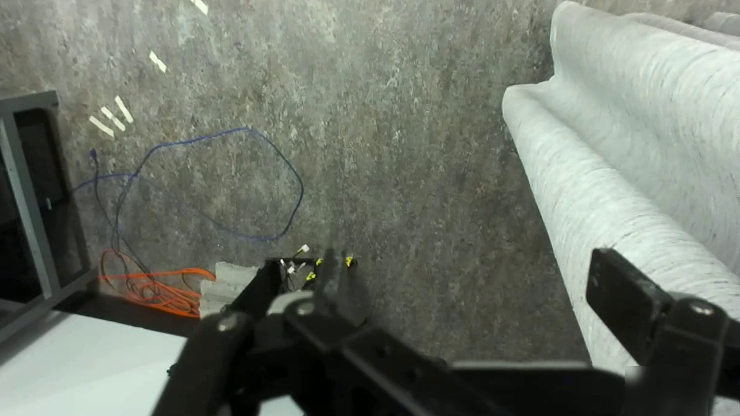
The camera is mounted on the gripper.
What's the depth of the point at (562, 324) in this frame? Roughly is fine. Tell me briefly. Maybe 157 centimeters.
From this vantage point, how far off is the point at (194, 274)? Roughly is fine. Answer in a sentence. Its depth is about 197 centimeters.
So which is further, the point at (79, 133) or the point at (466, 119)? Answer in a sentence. The point at (79, 133) sits farther back.
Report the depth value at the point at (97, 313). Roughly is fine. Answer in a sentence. It's roughly 207 centimeters from the lens.
